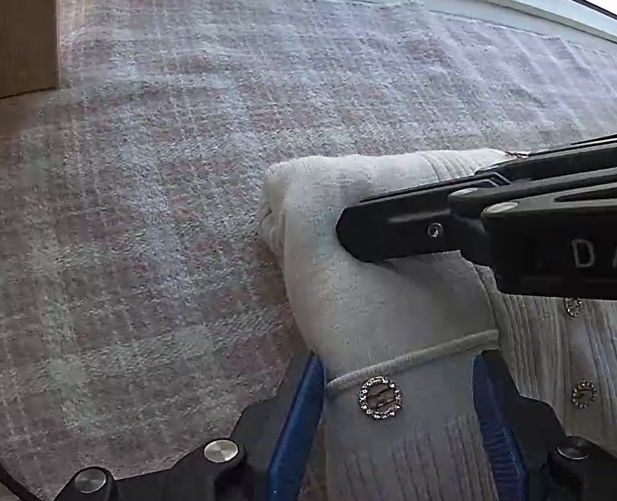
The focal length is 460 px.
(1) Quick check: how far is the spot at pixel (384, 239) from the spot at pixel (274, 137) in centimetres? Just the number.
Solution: 9.3
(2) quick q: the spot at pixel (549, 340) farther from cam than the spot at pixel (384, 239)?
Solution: yes
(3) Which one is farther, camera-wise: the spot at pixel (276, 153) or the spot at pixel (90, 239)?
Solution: spot at pixel (276, 153)
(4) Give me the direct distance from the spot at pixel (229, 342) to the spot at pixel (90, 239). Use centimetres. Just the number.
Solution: 6.4
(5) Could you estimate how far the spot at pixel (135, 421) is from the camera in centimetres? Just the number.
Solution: 13.5
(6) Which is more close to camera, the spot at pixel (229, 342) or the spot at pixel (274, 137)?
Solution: spot at pixel (229, 342)
